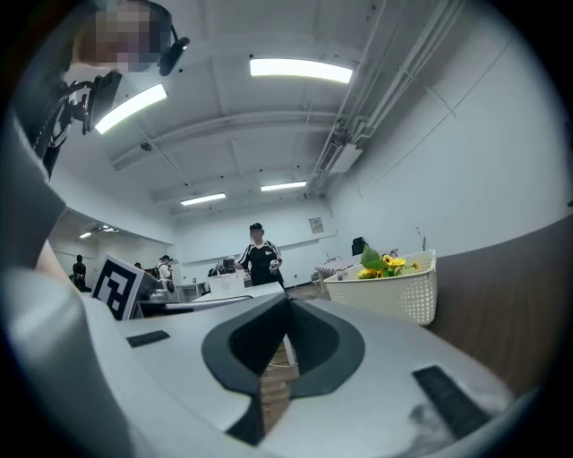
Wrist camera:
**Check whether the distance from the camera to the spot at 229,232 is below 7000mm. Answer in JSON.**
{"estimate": true}

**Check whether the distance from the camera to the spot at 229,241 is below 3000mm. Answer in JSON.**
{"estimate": false}

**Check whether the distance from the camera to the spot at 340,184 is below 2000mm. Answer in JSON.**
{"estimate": false}

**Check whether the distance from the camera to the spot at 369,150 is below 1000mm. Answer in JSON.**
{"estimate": false}

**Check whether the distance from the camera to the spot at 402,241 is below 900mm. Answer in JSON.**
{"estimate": false}

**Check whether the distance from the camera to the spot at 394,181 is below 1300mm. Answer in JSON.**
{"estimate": false}

